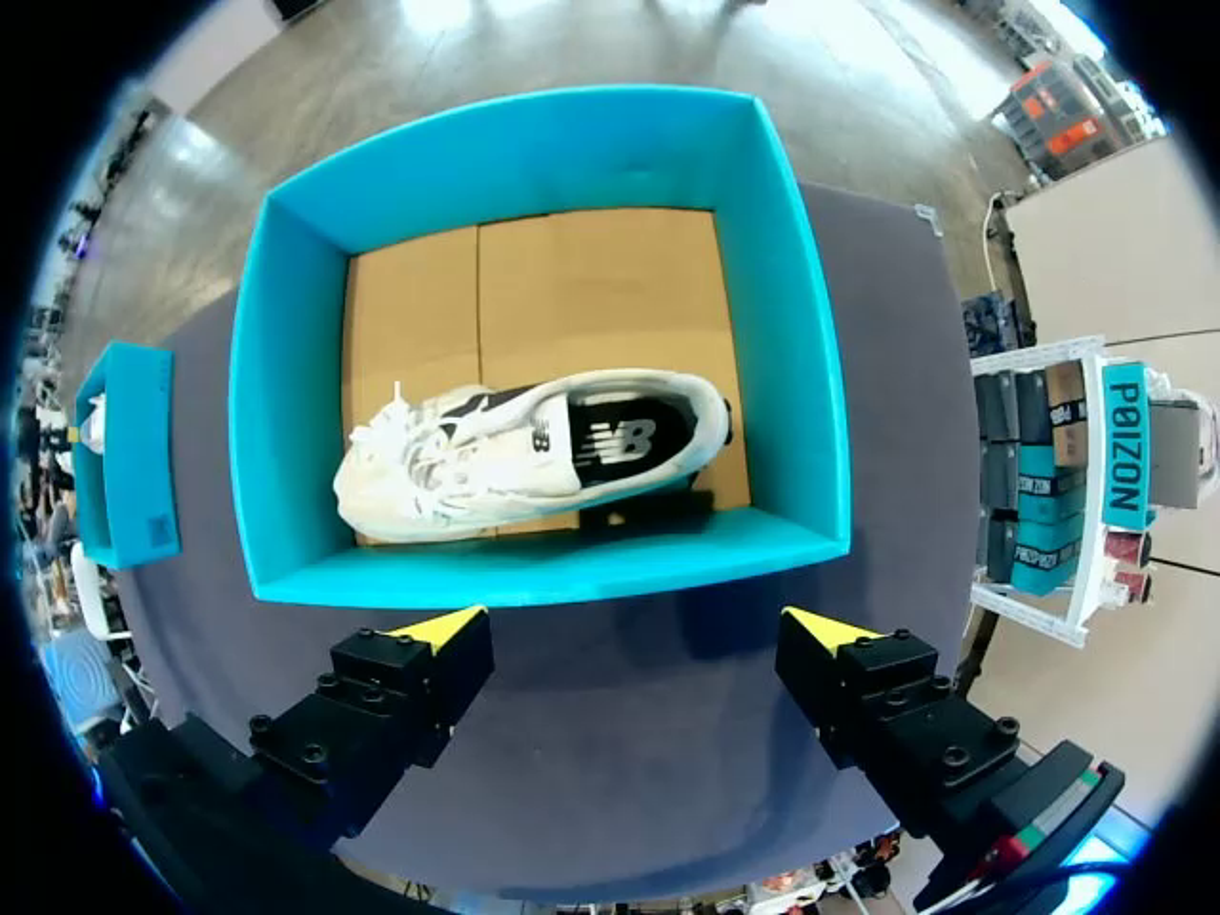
Any idea how wide the white sneaker is?
(a) 13.1 cm (b) 7.0 cm

(b) 7.0 cm

From this vantage point, how far off is the white sneaker?
(a) 31.7 cm (b) 13.7 cm (c) 20.8 cm (d) 9.0 cm

(c) 20.8 cm

